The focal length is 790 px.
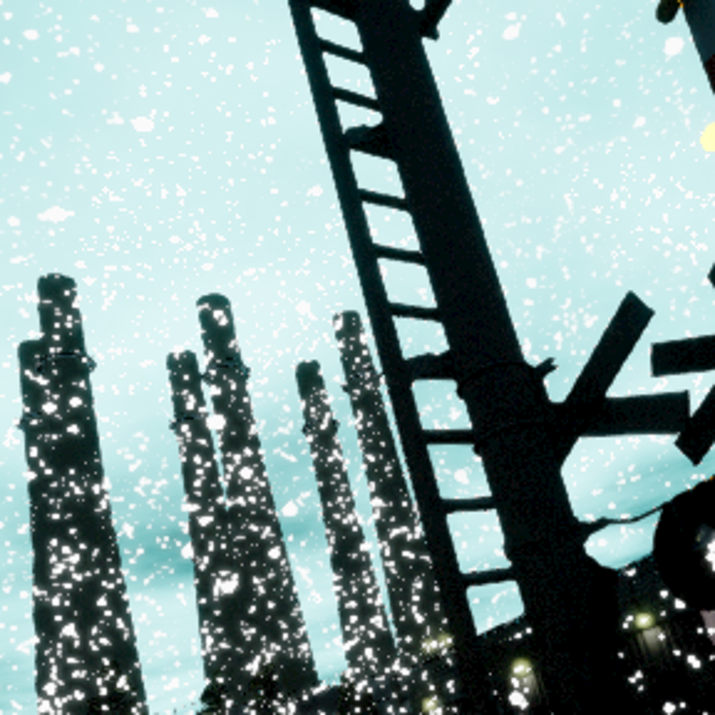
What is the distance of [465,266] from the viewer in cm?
504

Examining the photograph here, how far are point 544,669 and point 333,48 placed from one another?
4907 millimetres

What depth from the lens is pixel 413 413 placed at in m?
4.97

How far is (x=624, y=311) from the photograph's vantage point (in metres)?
4.70

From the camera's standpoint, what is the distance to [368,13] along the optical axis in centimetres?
614

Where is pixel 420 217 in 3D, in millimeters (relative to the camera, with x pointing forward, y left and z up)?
(5356, -466, 887)

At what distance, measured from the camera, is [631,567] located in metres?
32.5

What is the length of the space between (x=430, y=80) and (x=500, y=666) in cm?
399

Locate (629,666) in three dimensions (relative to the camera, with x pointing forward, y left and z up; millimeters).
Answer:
(32273, -12076, -13714)

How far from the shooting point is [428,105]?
5.68 m

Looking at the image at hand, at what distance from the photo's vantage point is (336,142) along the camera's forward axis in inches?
235

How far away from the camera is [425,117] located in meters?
5.61

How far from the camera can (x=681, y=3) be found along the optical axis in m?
5.70

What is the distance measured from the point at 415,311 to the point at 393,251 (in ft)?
1.58

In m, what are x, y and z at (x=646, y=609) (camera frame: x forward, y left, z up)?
(31.88, -12.65, -10.97)
